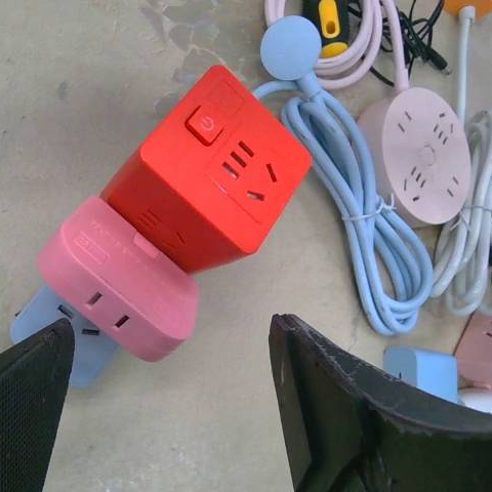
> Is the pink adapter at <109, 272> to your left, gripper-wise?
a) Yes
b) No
a
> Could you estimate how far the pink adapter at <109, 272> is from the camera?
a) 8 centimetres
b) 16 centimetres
b
